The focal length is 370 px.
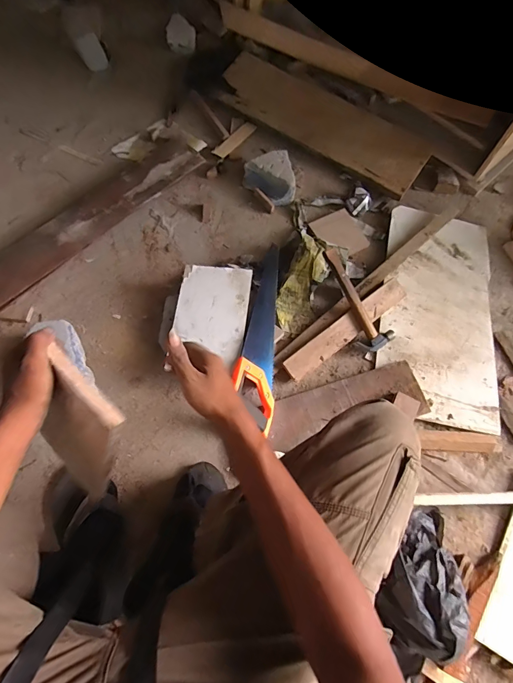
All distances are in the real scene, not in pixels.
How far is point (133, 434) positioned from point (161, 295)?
327 millimetres

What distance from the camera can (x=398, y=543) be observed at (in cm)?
43.6

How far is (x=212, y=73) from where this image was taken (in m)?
1.148

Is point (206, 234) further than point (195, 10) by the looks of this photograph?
No

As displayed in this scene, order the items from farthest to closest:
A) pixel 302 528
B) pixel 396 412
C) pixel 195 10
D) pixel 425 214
pixel 195 10, pixel 425 214, pixel 396 412, pixel 302 528

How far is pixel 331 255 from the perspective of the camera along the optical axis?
81.8cm

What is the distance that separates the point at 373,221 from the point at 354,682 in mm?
948

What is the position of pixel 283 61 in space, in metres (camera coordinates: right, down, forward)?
(0.083, -0.865, 1.137)

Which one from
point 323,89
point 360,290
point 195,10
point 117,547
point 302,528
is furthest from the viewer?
point 195,10

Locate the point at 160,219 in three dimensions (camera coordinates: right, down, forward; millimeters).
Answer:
(-251, -318, 958)

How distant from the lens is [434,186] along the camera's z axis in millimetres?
1021

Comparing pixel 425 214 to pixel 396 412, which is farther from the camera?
pixel 425 214

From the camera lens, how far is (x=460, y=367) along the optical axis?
2.708ft

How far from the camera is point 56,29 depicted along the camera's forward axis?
51.05 inches

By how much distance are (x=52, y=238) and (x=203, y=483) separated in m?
0.665

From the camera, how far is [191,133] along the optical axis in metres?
1.077

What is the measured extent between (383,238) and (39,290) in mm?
850

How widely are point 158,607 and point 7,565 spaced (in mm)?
210

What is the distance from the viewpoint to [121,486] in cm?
71.5

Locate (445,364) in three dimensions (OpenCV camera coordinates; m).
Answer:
(0.423, 0.053, 0.825)

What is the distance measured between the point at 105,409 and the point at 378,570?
0.357m

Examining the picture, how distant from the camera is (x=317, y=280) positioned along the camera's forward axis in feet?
2.836

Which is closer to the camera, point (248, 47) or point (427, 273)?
point (427, 273)
